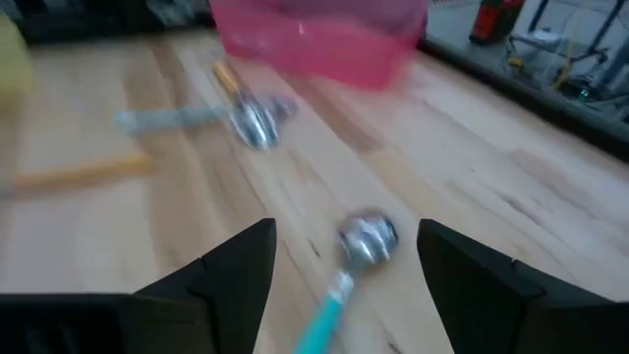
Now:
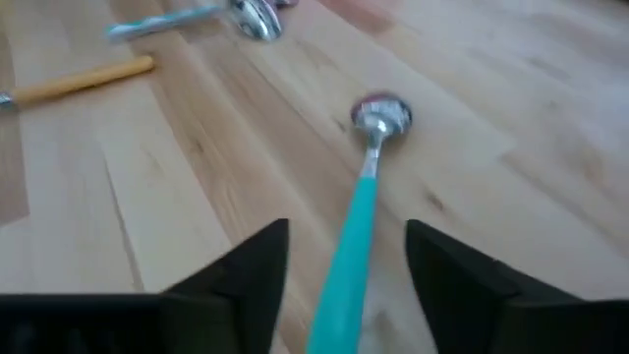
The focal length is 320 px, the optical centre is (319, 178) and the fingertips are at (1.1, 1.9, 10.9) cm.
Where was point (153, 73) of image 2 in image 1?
[148, 171]
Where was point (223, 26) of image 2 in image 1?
[224, 128]
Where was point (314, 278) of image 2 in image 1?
out of view
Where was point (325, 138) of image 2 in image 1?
[298, 262]
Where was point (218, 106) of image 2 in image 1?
[201, 215]
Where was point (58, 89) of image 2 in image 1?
[55, 181]
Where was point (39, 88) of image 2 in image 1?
[38, 177]
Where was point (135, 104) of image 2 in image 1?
[122, 203]
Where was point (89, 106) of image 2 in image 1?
[79, 200]
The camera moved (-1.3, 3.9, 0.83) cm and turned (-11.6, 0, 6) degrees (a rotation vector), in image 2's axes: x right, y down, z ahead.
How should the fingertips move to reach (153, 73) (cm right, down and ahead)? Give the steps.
Same point in image 1: (148, 171)
Lens distortion: small
Without the rotation = (148, 171) rotated by (11.6, 0, -6) degrees = (141, 124)
Shift in y = 124 - 73 = 51 px
Pixels from centre = 124 - 178 = -54 px
Depth = (focal length × move down - pixels from centre × move ahead) / shift = (320 × 3.9 - (-54) × 0.83) / 51 = (1248 - (-44.82)) / 51 = 1292.82 / 51 = 25.3 cm
Right of the camera ≈ -13.3 cm
Down from the camera ≈ -8.4 cm
Offset = (right, down, depth) - fingertips = (-13.3, -8.4, 25.3) - (1.1, 1.9, 10.9) = (-14.4, -10.3, 14.4) cm
Between the fingers? no
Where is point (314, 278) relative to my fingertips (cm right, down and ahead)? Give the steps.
Same point in image 1: out of view, so can't triangulate
Estimated depth ≈ 14.8 cm
Right of the camera = (x - centre x) × depth / focal length = (314 - 319) × 14.8 / 320 = -0.2 cm
Down from the camera = (y - centre y) × depth / focal length = (278 - 178) × 14.8 / 320 = 4.6 cm
Offset = (right, down, depth) - fingertips = (-0.2, 4.6, 14.8) - (1.1, 1.9, 10.9) = (-1.3, 2.7, 3.9) cm
Between the fingers? no
